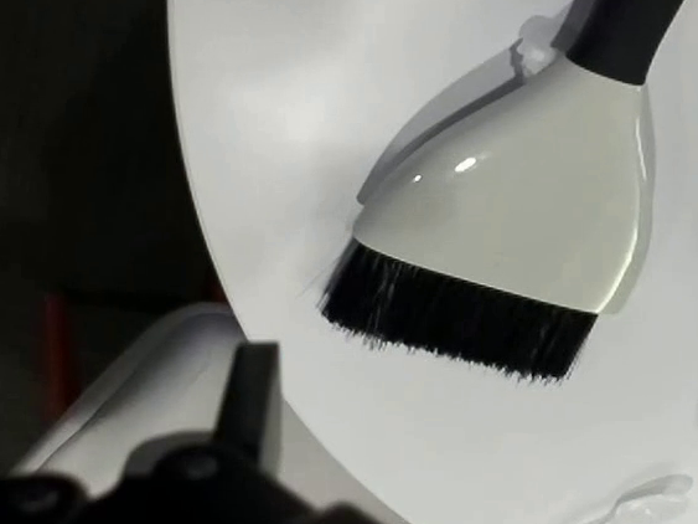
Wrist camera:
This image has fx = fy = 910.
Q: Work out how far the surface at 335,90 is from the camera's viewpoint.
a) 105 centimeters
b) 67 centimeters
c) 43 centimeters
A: c
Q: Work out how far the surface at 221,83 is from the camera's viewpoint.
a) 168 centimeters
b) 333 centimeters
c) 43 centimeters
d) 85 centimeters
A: c
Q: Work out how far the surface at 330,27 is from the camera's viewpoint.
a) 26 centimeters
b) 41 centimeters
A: b
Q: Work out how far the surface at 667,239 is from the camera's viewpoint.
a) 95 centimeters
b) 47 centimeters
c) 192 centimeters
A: b
